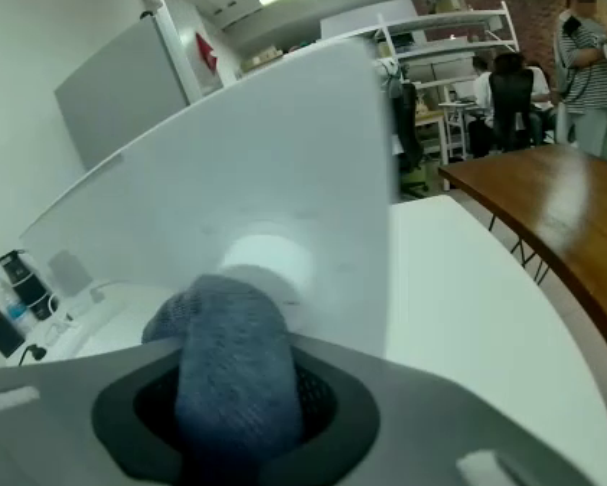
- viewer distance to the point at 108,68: 37.7 centimeters.
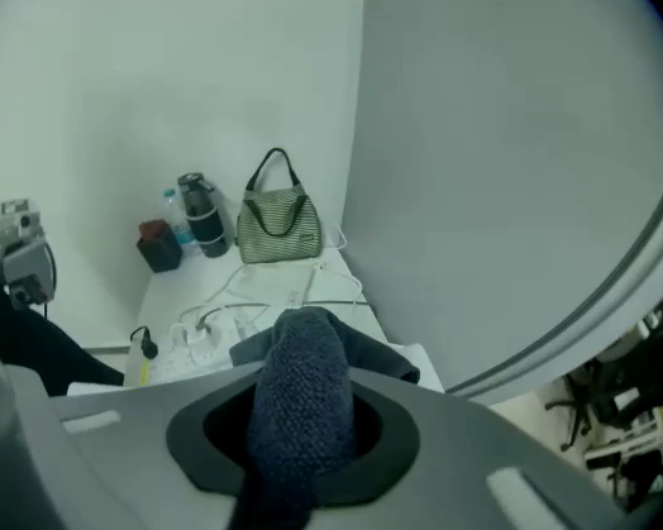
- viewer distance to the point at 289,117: 40.1 centimeters.
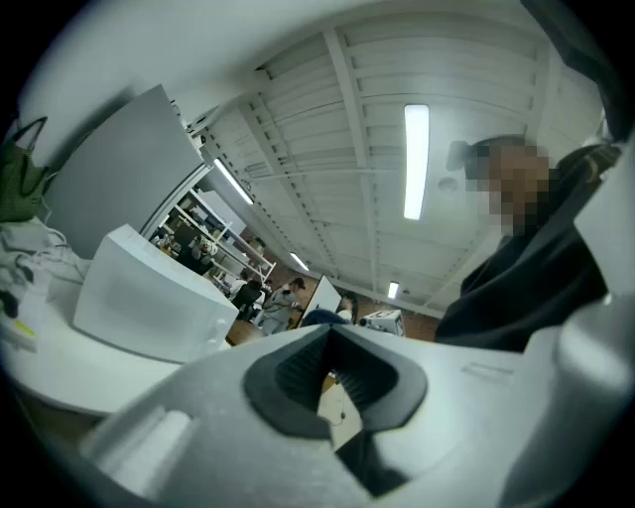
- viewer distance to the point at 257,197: 343.6 centimeters.
